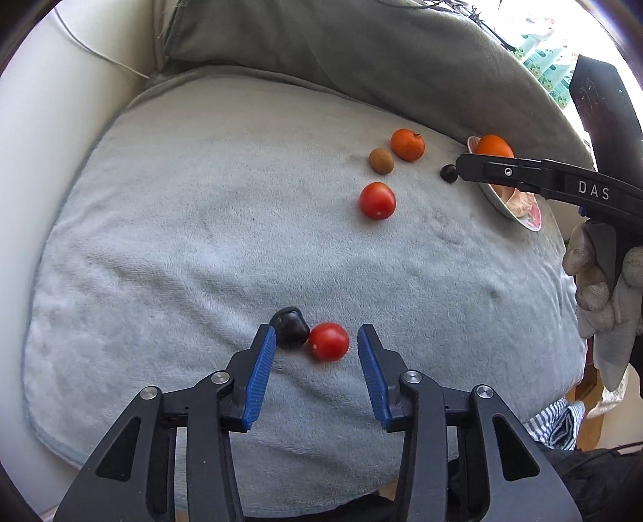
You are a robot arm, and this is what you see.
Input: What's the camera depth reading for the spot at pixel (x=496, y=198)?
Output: 10 in
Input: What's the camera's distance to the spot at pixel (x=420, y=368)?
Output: 6 in
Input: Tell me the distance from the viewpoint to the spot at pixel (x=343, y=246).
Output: 8 in
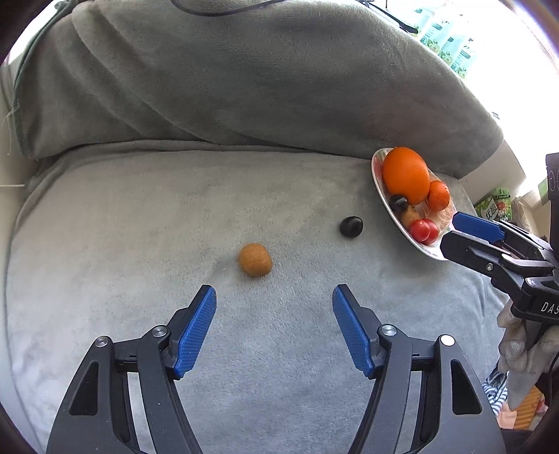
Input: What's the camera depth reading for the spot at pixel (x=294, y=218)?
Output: 8 in
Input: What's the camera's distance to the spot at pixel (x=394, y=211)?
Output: 9 in
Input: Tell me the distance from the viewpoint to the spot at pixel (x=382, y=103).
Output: 8 in
